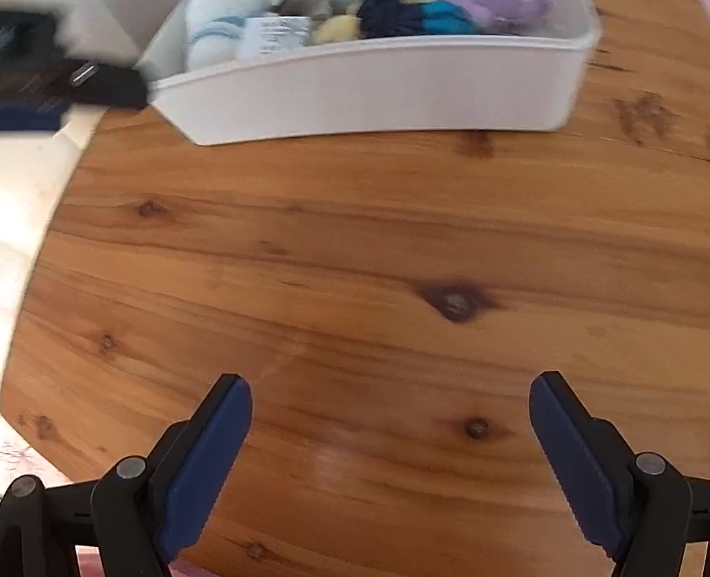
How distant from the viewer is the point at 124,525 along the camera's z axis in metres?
0.059

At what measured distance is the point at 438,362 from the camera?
0.208 m

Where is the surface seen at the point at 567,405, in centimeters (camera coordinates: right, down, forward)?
(5.0, 2.9, 8.9)

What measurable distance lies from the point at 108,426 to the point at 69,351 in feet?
0.259

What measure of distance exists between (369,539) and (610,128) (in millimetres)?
278

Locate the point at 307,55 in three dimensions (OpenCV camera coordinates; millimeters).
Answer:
(-28, -128, 208)

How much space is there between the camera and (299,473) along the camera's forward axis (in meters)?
0.207

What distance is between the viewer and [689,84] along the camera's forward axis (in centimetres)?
21.2

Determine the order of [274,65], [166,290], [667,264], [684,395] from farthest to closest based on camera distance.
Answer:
1. [166,290]
2. [274,65]
3. [667,264]
4. [684,395]

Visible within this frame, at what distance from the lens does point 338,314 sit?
9.08 inches

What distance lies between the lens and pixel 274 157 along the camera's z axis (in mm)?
282

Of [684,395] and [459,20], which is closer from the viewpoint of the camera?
[684,395]

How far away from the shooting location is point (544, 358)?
0.193 m

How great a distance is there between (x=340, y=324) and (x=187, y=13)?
0.257m

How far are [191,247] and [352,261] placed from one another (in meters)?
0.118

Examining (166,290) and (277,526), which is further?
(166,290)

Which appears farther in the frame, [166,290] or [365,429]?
[166,290]

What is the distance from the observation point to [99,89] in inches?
4.20

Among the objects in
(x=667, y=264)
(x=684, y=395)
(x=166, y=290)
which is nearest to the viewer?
(x=684, y=395)

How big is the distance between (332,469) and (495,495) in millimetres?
82

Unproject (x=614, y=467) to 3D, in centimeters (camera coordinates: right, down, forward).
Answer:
(5.1, 3.7, 6.8)

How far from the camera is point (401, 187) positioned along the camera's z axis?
0.246 m

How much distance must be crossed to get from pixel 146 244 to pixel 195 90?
0.389 feet
